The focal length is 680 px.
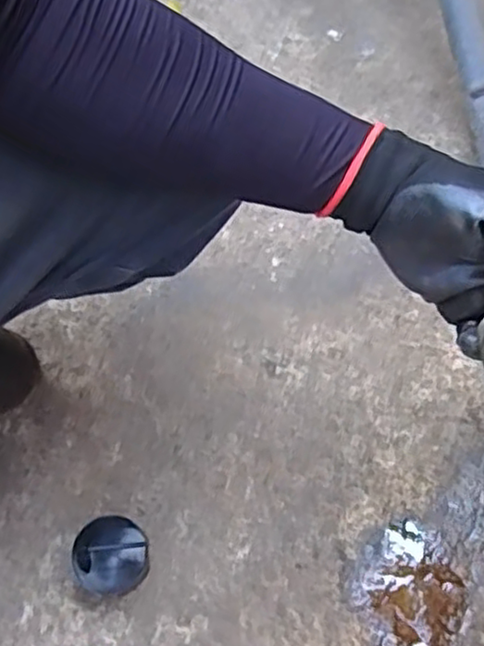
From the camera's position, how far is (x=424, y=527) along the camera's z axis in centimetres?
63.6

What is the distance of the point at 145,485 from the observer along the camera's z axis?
650 millimetres

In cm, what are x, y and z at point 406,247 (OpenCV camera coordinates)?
(9.6, -4.4, 39.6)

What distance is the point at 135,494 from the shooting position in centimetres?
64.6

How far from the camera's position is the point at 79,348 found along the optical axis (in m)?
0.708

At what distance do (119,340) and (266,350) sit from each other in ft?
0.501

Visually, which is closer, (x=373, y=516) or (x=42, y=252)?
(x=42, y=252)

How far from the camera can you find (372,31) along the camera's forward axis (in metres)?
0.916

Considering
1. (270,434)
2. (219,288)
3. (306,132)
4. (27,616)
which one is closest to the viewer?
(306,132)

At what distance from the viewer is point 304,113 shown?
0.391 metres

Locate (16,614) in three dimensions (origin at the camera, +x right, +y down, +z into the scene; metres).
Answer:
(-0.199, 0.257, 0.597)

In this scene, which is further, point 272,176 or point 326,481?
point 326,481

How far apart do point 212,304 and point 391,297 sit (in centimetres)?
19.5

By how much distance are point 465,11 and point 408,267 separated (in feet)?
1.716

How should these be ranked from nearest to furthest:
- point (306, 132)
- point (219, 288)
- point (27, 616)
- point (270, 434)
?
point (306, 132), point (27, 616), point (270, 434), point (219, 288)

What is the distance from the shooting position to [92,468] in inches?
25.81

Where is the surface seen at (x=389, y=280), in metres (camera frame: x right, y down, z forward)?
(0.161, -0.046, 0.745)

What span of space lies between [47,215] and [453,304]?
247 mm

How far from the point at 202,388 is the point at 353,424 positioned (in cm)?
15.7

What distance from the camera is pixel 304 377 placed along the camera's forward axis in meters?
0.698

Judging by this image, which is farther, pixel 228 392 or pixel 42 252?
pixel 228 392

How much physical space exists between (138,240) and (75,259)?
4.4 cm

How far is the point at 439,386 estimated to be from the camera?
69.9 cm
